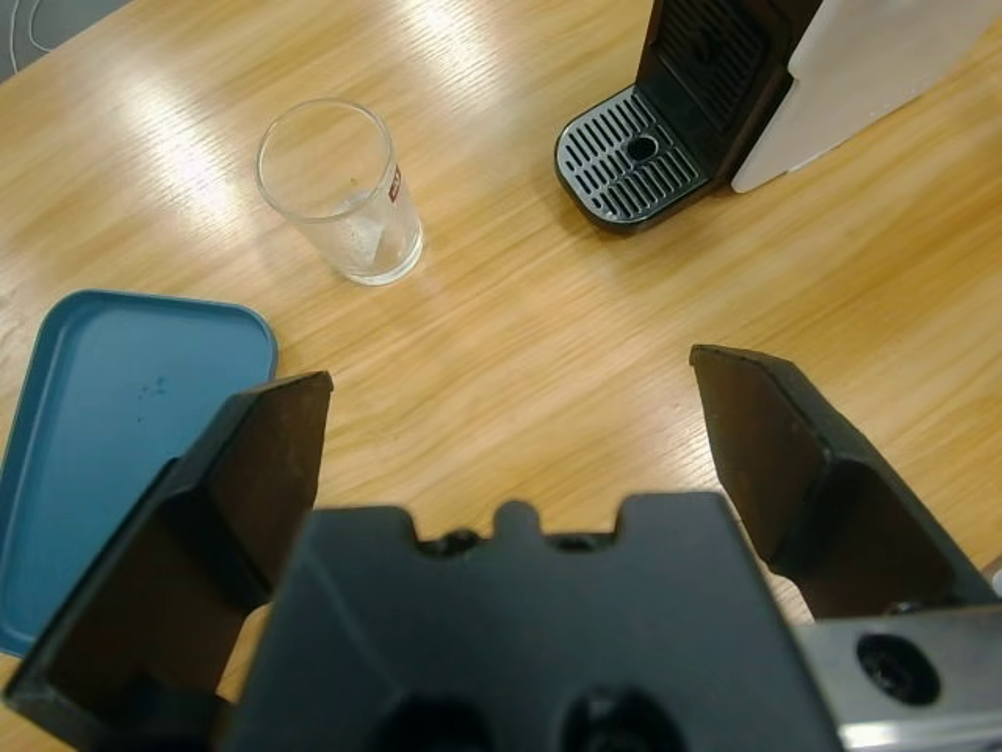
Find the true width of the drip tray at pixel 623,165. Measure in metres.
0.075 m
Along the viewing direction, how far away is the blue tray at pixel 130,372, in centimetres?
31.1 cm
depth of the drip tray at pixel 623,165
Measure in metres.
0.294 m
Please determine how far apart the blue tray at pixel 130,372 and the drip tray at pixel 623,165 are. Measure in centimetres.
35.3 cm
